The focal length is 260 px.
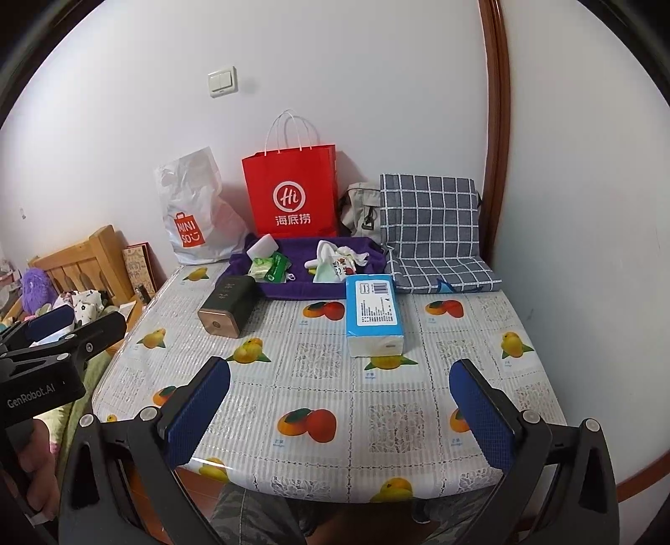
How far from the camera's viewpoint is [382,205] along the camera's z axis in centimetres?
59.1

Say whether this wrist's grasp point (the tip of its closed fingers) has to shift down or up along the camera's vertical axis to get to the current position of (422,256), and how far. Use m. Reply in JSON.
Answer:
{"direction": "up", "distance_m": 0.108}

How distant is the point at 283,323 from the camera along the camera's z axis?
491mm

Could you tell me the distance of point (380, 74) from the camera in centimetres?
52.7

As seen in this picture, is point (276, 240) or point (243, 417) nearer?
point (243, 417)

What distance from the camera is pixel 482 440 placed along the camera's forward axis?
0.242ft

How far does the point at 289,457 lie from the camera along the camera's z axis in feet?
0.929

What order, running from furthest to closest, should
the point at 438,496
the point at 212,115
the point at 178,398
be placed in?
1. the point at 212,115
2. the point at 438,496
3. the point at 178,398

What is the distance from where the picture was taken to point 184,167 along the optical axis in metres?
0.489

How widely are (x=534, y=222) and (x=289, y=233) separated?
2.194ft

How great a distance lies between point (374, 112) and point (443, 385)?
68.2 centimetres

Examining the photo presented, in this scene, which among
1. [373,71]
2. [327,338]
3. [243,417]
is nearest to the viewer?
[243,417]

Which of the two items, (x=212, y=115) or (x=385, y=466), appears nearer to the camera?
(x=385, y=466)

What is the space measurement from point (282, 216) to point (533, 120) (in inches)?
28.78

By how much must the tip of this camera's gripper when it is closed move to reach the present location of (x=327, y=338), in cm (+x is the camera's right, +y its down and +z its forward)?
(-2.4, 5.9, 33.0)

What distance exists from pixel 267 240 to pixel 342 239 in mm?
199

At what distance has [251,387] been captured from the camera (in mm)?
375

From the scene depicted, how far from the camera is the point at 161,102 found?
1.732 ft

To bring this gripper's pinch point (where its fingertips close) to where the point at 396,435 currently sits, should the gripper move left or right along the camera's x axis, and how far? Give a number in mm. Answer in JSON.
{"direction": "right", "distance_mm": 75}

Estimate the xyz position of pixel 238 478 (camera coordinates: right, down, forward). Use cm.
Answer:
(-13.8, 26.2, 25.7)

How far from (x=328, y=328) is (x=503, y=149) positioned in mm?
705

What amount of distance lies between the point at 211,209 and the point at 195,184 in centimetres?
8.0

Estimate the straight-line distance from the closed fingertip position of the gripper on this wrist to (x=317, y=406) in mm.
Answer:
263

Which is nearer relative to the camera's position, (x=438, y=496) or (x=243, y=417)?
(x=438, y=496)

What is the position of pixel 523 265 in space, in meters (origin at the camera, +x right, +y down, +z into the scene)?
(0.511, -0.056, 0.589)

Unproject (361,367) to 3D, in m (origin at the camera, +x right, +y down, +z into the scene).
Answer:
(0.034, 0.132, 0.402)

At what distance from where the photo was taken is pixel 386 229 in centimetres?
59.8
